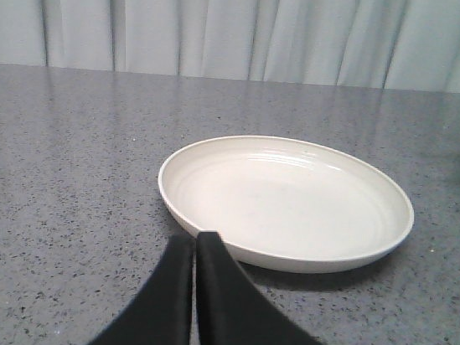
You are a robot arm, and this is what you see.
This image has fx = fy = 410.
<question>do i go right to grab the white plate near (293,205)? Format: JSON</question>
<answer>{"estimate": true}</answer>
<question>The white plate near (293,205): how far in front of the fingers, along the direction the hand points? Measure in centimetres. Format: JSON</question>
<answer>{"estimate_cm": 20.4}</answer>
